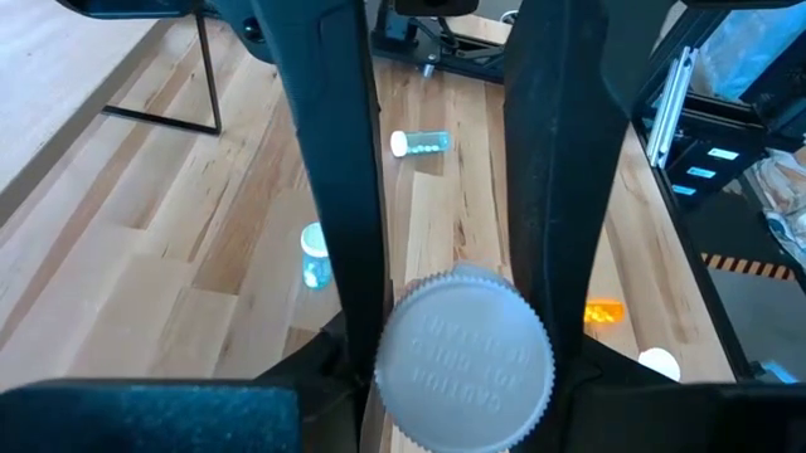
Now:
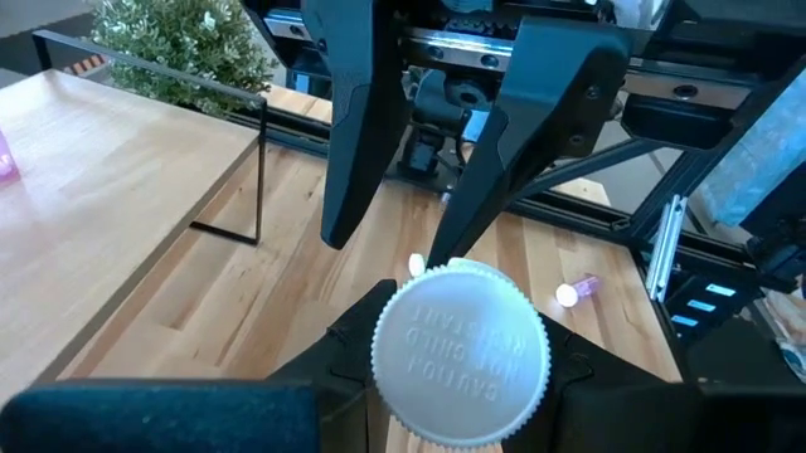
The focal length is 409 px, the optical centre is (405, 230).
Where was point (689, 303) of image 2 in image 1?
[689, 171]
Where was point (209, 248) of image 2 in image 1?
[165, 141]
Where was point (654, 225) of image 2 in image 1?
[659, 85]
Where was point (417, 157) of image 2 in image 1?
[392, 25]
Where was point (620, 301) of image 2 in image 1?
[619, 169]
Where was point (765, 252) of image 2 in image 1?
[774, 109]
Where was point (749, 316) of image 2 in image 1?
[740, 190]
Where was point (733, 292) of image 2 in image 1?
[736, 155]
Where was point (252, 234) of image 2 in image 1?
[212, 123]
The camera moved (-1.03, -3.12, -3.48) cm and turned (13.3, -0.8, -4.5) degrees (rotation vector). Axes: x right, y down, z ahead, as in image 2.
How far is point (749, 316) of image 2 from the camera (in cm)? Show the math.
In image 1: (740, 190)
Lens distortion: small
Corrected for the turn = (740, 190) rotated by (-13.3, 0.8, 4.5) degrees = (752, 313)
Parallax in x = 752 - 749 = 3 px, too small to triangulate
Depth by eye: about 206.2 cm
